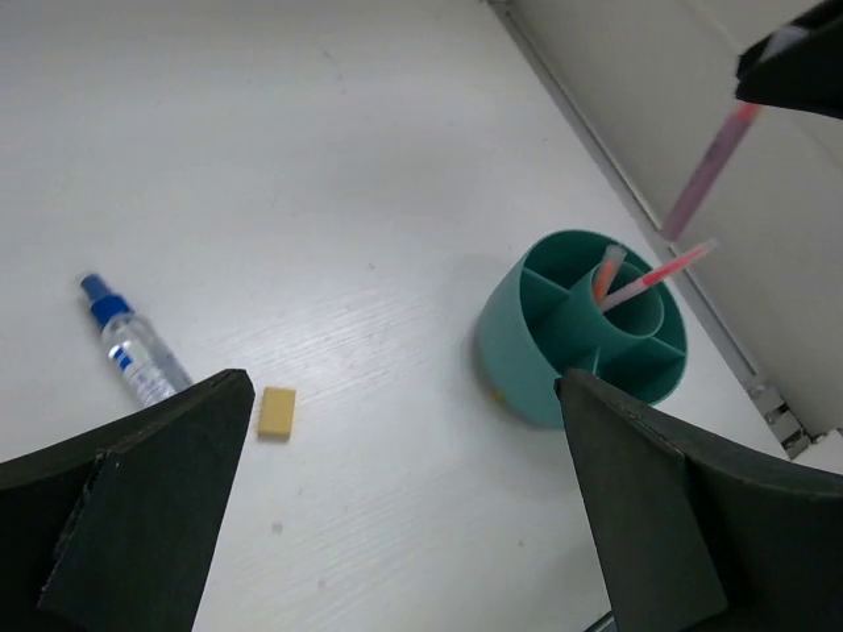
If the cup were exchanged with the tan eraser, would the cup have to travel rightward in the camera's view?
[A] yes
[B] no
B
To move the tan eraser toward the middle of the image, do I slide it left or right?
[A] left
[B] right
B
